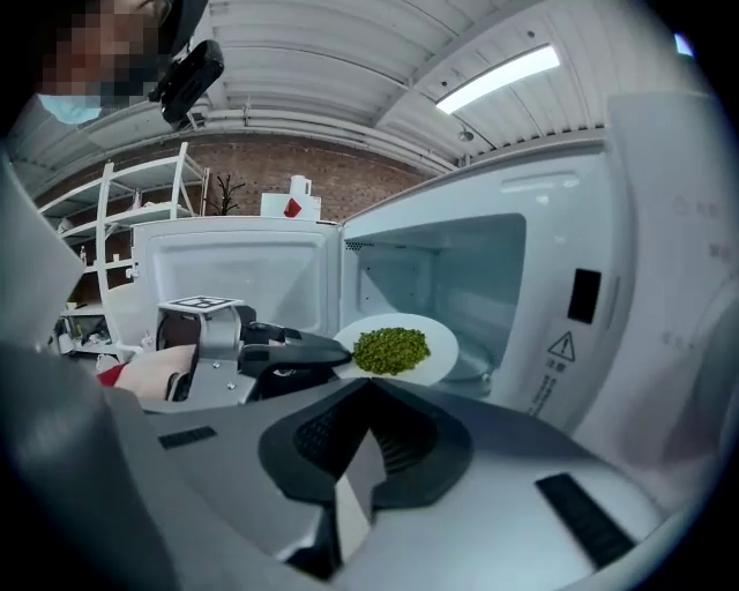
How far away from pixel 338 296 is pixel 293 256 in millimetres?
110

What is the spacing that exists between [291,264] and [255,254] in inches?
2.38

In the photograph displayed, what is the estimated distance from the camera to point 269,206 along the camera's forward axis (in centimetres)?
127.1

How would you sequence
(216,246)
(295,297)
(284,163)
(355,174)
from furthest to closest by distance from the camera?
(355,174)
(284,163)
(295,297)
(216,246)

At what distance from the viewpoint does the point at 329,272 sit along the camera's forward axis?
31.3cm

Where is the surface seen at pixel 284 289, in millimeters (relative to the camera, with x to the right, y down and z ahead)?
(-148, -6, 282)

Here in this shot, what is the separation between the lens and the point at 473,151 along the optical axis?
217.4 cm

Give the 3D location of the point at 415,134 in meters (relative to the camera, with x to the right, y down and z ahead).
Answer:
(0.650, -2.329, 2.004)

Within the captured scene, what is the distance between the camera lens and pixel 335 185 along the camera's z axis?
202.8cm

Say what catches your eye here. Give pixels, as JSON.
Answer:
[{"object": "round turntable", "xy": [476, 369]}]

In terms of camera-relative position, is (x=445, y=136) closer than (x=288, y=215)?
No

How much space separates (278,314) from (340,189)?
2.266 meters

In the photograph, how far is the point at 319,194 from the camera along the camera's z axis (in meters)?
1.979

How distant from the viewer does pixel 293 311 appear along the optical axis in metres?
0.299

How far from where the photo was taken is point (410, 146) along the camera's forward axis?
1.899m

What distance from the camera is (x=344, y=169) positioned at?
6.620 ft

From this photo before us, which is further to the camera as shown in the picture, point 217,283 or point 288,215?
point 288,215

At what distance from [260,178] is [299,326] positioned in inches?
89.59
